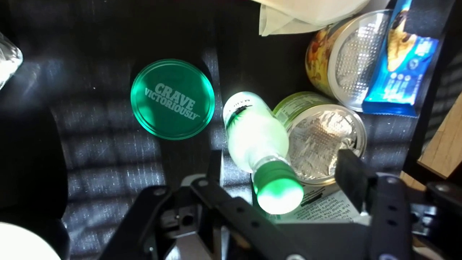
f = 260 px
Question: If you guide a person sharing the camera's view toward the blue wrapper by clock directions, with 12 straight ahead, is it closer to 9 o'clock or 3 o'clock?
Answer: 3 o'clock

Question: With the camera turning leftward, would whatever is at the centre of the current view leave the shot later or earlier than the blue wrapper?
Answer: later

